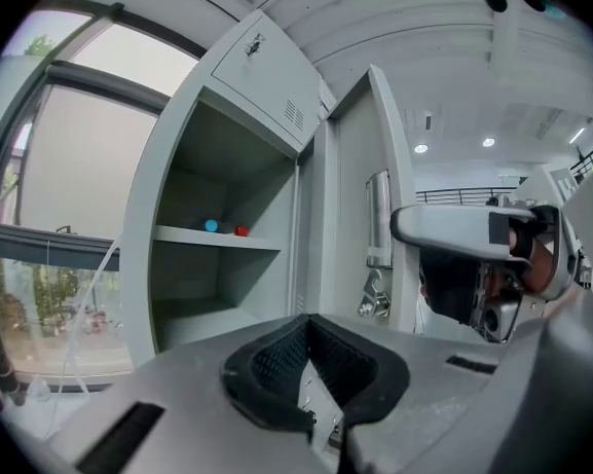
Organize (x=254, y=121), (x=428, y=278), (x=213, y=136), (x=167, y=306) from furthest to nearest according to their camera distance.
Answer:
(x=167, y=306) > (x=213, y=136) > (x=254, y=121) > (x=428, y=278)

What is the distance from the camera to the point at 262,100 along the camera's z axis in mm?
250

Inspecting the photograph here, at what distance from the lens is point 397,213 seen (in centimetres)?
9.0

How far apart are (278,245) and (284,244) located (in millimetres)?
15

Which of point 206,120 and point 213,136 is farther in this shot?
point 213,136

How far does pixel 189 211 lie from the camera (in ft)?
1.665

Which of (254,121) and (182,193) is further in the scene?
(182,193)

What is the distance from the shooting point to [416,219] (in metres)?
0.081

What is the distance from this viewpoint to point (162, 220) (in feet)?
1.429

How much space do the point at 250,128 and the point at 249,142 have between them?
0.230 feet

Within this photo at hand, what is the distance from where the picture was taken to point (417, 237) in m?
0.080

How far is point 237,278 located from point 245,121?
1.389 ft

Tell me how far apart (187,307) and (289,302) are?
1.115 feet

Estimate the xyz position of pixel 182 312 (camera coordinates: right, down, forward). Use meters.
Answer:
(-0.329, 0.213, 0.366)

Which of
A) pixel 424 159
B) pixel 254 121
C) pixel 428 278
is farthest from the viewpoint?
pixel 424 159

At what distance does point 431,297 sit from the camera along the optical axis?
102 mm

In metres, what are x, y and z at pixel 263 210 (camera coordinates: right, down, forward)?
(-0.094, -0.076, 0.435)

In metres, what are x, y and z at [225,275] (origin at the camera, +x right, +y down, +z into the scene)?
(-0.256, 0.136, 0.527)

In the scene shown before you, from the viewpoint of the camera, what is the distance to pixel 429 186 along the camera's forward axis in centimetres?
435.8

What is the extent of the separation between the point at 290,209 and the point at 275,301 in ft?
0.748

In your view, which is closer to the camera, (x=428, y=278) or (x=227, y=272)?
(x=428, y=278)

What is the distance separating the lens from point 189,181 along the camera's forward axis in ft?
1.640

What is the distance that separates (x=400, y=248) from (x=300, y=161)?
0.324 meters
